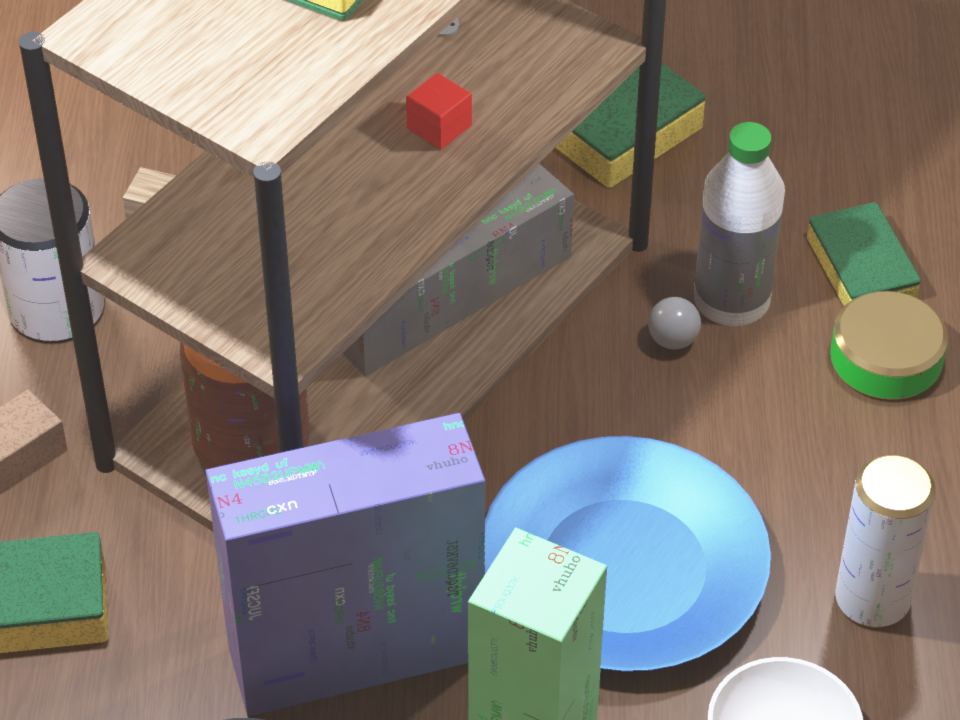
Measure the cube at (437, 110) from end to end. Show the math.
Real size ≈ 4.8 cm
Opposite edges: (410, 93), (467, 128)
Size in the image = √((467 − 410)² + (128 − 93)²) = 67 px
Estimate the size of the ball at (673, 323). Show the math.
Real size ≈ 3.9 cm
Opposite edges: (648, 323), (700, 323)
Size in the image = 700 − 648 = 52 px
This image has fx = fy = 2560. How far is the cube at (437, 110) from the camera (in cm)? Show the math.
Depth = focal length × real size / size in the image = 2560 × 4.8 / 67 = 183.4 cm
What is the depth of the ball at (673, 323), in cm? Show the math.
Depth = focal length × real size / size in the image = 2560 × 3.9 / 52 = 192.0 cm
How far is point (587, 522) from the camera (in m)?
1.840
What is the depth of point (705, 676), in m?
1.760
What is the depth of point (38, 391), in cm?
192.5
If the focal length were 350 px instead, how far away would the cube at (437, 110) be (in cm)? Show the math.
Depth = focal length × real size / size in the image = 350 × 4.8 / 67 = 25.1 cm
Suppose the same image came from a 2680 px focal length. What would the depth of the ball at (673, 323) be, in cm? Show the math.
Depth = focal length × real size / size in the image = 2680 × 3.9 / 52 = 201.0 cm
